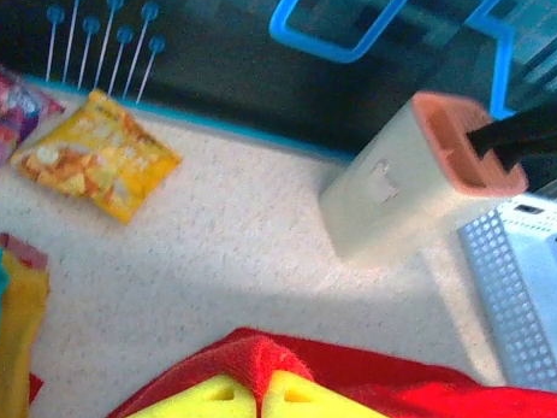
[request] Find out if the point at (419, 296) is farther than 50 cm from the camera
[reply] Yes
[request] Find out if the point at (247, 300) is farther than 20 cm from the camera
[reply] Yes
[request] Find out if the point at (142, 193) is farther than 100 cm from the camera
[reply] No
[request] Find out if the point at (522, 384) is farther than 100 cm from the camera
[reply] No
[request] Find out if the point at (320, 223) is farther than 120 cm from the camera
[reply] No
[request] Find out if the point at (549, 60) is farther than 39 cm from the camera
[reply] Yes
